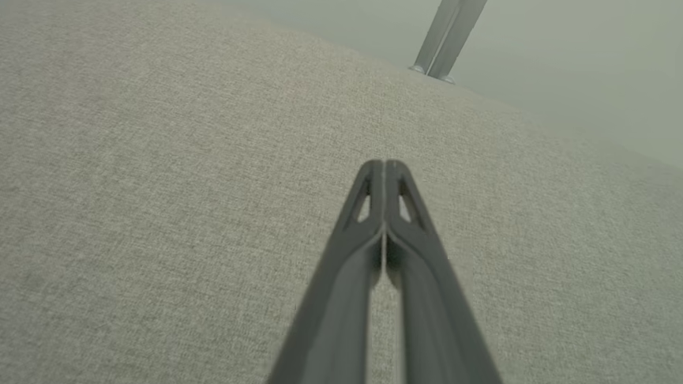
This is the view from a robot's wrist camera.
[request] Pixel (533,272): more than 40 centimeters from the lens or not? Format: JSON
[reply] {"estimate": false}
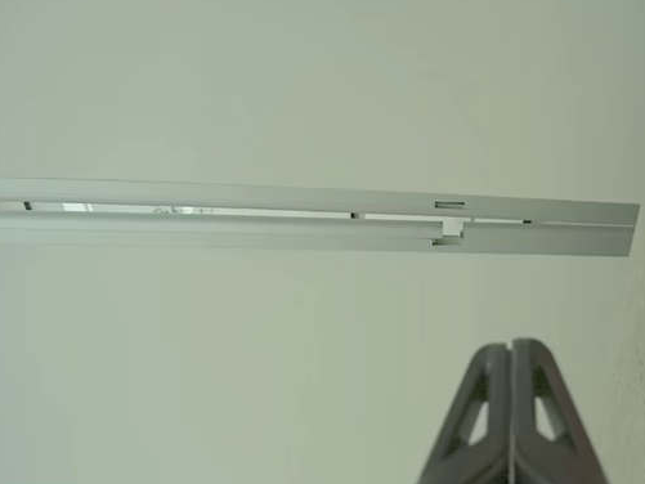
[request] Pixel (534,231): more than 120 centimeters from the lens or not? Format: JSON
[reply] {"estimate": false}
